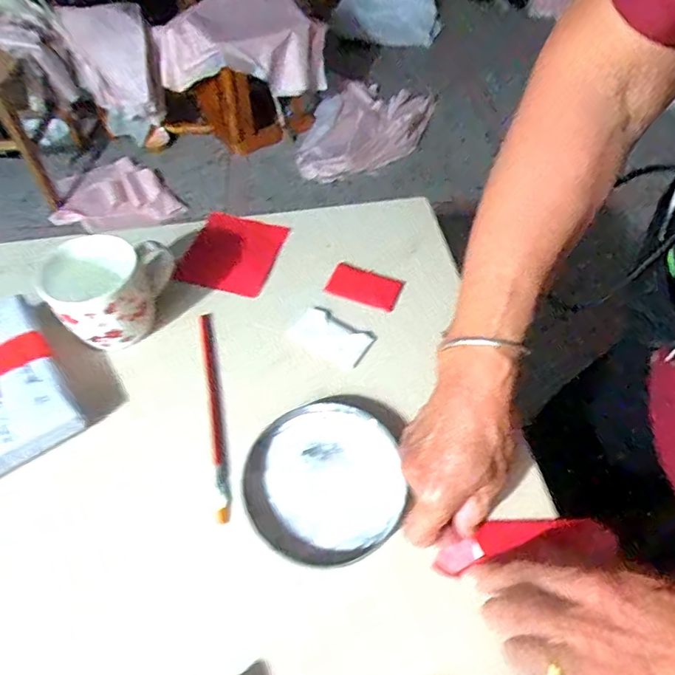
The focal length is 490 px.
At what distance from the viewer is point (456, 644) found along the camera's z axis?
13.37 inches

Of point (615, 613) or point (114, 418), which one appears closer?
point (615, 613)

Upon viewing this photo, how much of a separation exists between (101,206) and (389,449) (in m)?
1.497

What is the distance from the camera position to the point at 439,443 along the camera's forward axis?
336 mm

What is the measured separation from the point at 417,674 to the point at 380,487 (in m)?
0.126

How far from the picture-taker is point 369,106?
6.128 ft

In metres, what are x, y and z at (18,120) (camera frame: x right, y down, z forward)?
(-0.959, -0.652, 1.477)

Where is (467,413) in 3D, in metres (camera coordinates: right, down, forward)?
(0.088, 0.051, 0.332)

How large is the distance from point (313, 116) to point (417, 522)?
180.1cm

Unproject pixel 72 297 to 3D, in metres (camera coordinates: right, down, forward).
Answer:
(-0.262, -0.040, 0.486)

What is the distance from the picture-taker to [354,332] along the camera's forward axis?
0.487 m

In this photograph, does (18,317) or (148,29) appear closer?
(18,317)

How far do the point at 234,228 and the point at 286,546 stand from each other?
0.344 m

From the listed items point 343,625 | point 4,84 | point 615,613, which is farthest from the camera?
point 4,84

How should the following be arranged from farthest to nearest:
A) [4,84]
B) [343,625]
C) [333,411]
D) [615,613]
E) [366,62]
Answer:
[366,62]
[4,84]
[333,411]
[343,625]
[615,613]

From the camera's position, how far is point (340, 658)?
13.26 inches

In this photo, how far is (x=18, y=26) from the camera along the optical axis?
133.6 cm

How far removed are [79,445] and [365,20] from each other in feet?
6.936

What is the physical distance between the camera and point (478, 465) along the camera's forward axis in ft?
1.064

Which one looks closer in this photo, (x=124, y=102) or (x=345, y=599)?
(x=345, y=599)

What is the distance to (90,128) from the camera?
64.05 inches

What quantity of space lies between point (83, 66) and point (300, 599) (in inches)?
65.13

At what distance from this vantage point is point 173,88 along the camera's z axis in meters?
1.611
